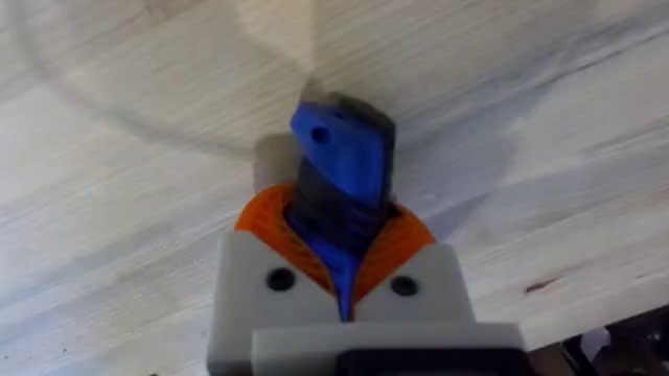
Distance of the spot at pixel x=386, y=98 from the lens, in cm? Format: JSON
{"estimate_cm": 17.2}
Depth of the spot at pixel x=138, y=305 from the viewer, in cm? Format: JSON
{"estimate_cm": 22.3}
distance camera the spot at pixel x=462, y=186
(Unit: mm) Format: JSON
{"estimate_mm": 205}
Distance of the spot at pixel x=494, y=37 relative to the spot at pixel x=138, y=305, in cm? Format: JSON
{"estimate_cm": 23.5}
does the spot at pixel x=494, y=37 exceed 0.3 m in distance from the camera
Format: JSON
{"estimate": false}
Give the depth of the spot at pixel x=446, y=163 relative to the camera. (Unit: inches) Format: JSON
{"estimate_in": 7.7}
